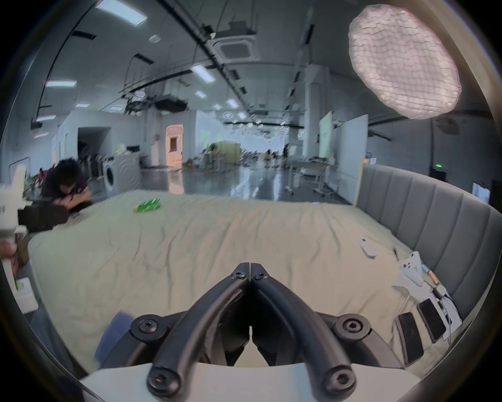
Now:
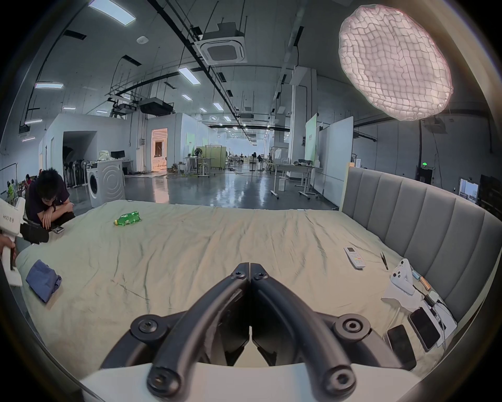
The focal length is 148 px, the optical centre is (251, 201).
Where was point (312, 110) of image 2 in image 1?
[326, 108]
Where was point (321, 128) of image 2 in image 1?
[335, 126]
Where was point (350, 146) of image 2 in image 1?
[365, 144]
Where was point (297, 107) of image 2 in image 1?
[311, 104]
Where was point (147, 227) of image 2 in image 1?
[168, 213]
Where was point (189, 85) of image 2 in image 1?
[202, 82]
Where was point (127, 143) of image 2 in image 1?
[142, 138]
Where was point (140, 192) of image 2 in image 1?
[156, 185]
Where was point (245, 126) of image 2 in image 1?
[259, 123]
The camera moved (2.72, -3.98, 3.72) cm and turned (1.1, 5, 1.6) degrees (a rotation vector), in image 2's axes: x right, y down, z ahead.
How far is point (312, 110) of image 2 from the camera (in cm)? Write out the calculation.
Match in image 1: (326, 108)
Lens distortion: too large to triangulate
Estimated depth ≈ 500.4 cm
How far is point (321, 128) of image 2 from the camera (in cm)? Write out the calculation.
Match in image 1: (335, 126)
Lens distortion: too large to triangulate
Estimated depth ≈ 368.7 cm
